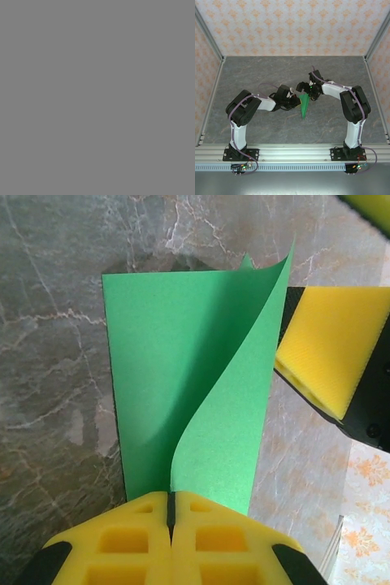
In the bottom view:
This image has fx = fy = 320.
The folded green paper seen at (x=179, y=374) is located 40 millimetres from the end effector's fingertips.
